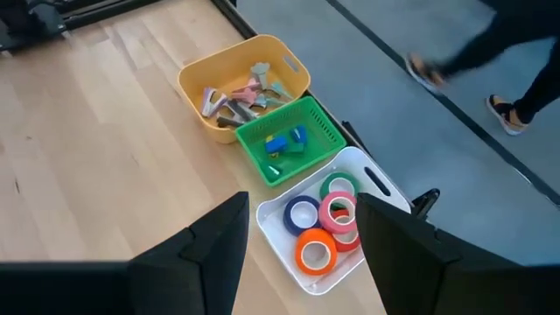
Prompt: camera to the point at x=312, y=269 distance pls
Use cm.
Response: 40.3

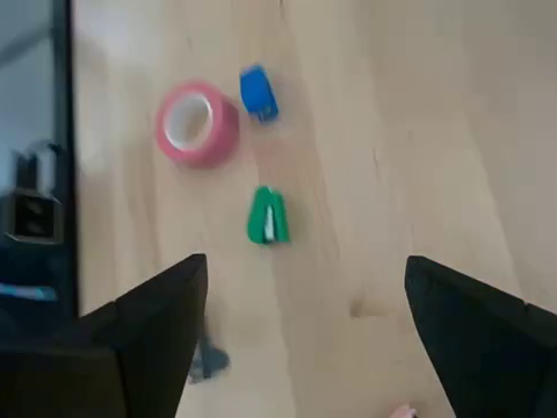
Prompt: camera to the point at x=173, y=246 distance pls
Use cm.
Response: 30.0

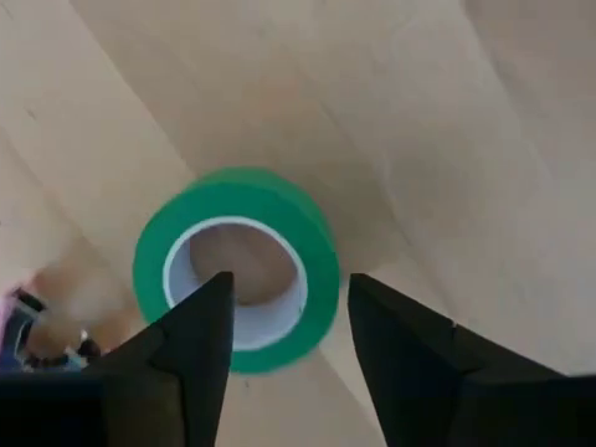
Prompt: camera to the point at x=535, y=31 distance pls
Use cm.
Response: 11.6

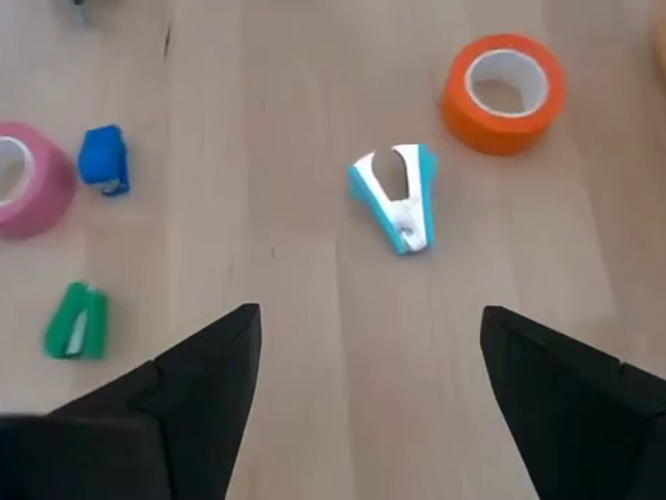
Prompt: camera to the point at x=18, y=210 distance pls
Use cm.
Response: 23.8

